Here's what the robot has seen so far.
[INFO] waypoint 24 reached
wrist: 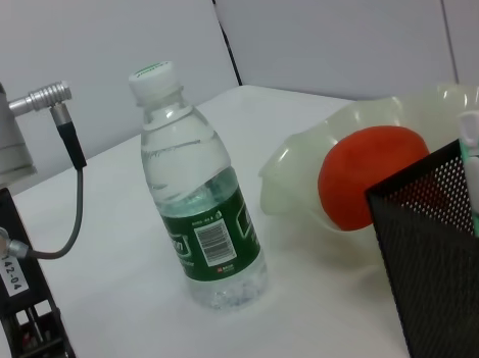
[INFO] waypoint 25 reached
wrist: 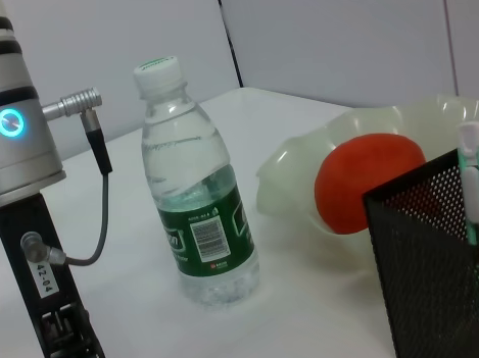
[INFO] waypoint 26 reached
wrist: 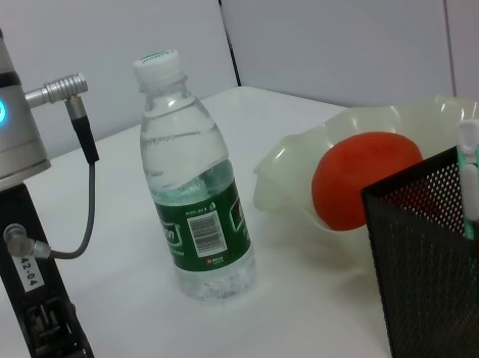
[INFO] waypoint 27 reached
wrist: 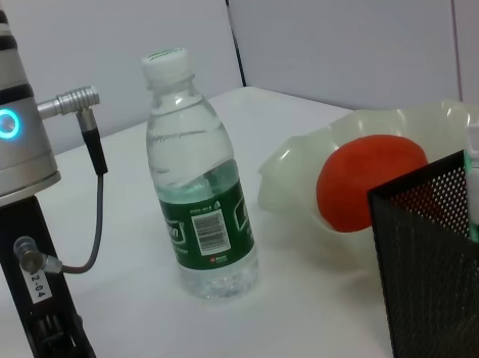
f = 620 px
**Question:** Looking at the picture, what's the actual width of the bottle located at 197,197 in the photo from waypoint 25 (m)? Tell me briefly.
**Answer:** I'd say 0.057 m.

